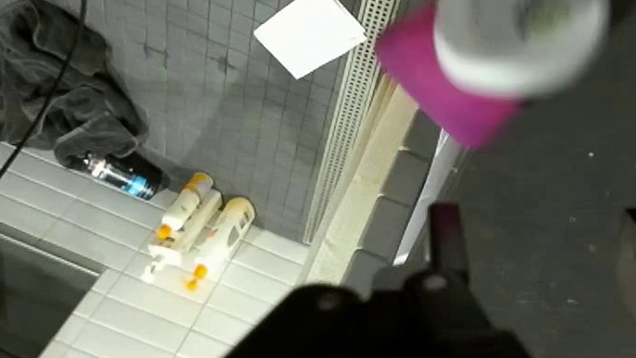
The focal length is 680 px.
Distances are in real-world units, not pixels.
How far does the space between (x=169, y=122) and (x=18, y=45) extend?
1.274ft

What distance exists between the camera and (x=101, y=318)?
1.779 metres

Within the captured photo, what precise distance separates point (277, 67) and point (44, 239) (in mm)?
843

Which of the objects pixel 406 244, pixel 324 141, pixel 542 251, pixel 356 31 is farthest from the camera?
pixel 324 141

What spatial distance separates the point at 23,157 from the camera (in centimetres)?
213.2

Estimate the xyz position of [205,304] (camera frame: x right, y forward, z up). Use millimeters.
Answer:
(-288, 1851, -331)

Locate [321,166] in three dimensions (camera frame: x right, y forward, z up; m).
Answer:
(0.013, 1.793, 0.032)

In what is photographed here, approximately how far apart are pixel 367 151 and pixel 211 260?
955mm

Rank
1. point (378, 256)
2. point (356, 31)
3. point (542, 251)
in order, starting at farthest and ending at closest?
point (356, 31), point (378, 256), point (542, 251)

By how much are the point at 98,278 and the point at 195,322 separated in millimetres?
278

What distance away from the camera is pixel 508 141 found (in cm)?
25.9

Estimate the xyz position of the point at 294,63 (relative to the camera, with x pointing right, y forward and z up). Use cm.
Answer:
(-4.9, 155.5, 26.1)

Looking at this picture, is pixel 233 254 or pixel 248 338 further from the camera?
pixel 233 254

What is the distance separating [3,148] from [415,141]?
168.1cm

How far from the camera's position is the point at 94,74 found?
1.840 m

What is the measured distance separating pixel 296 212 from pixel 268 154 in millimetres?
213

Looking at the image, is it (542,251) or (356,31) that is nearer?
(542,251)

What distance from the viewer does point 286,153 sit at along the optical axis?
1.805m

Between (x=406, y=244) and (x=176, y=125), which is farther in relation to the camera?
(x=176, y=125)

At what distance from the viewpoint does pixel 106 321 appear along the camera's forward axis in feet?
5.831

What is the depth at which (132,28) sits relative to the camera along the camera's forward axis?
1.697 meters

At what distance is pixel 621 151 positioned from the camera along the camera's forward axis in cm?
24.2

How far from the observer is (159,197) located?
209.1 cm
